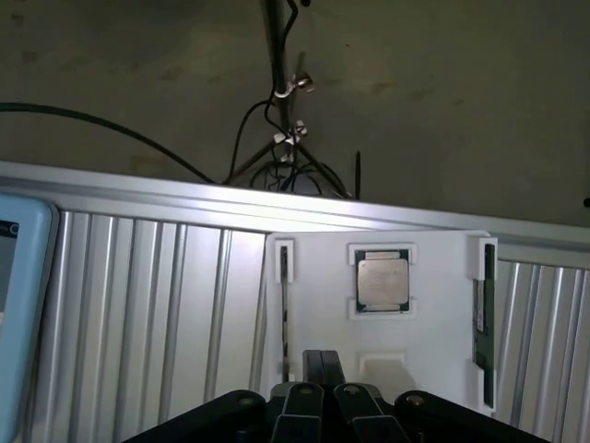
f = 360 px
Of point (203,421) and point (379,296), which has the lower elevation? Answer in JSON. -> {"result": "point (379,296)"}
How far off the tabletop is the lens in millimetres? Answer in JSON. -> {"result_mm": 319}
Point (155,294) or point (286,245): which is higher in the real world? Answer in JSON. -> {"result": "point (286,245)"}
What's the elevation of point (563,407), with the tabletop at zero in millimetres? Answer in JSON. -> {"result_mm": 0}
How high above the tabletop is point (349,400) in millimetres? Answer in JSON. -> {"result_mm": 218}
